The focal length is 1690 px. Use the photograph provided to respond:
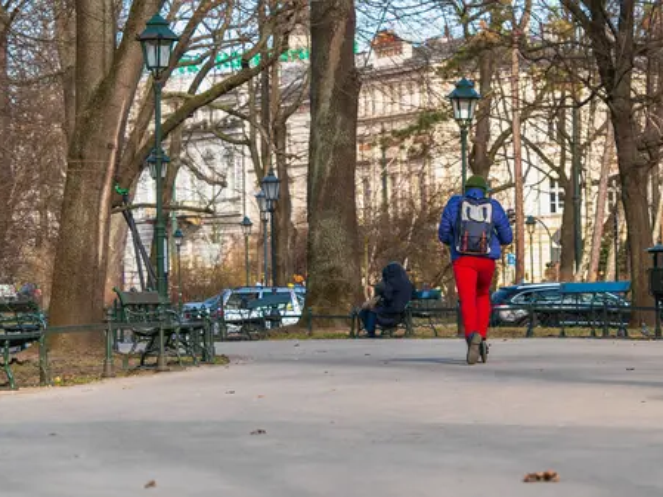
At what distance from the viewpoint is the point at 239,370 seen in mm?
16763

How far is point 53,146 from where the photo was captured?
136ft

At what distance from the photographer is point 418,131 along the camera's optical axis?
4338cm

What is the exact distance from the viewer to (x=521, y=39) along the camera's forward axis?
29.1 metres

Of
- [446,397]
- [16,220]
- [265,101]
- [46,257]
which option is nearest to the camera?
[446,397]

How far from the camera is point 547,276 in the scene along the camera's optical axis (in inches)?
2592

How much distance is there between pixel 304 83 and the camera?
48920mm

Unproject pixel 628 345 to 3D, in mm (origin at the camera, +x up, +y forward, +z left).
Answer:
(-1246, 21532, -3794)

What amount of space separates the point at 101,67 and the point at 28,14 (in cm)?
477

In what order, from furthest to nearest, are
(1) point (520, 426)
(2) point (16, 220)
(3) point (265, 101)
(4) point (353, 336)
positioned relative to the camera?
(3) point (265, 101)
(2) point (16, 220)
(4) point (353, 336)
(1) point (520, 426)

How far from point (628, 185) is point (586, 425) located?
19.0 m

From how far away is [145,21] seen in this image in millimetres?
20796

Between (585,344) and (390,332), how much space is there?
5728 millimetres

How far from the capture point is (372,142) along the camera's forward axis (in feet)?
150

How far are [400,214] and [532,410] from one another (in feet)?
164

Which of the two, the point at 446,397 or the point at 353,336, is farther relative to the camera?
the point at 353,336

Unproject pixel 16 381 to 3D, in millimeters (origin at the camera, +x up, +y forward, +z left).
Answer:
(-1253, 15953, 2965)

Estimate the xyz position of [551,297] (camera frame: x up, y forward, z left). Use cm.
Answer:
(-99, 3413, -446)

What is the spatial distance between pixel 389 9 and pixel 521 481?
20.7 metres

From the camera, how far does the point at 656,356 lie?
59.7ft

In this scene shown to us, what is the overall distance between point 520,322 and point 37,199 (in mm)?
10839

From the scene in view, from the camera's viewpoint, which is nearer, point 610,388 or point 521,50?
point 610,388

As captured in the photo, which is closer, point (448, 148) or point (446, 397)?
point (446, 397)
